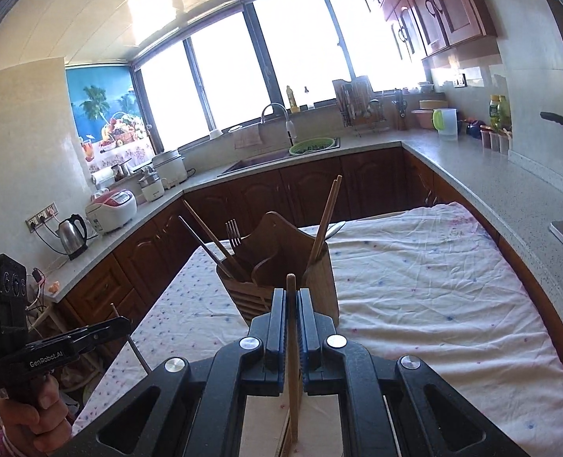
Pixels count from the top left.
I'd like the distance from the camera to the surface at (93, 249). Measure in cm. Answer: 100.5 cm.
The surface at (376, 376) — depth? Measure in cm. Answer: 5.7 cm.
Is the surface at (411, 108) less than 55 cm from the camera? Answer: Nope.
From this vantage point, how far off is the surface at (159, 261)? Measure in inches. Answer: 51.0 in.
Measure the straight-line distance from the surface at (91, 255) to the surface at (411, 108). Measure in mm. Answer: 2128 mm.
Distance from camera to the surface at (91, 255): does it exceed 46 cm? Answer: Yep.
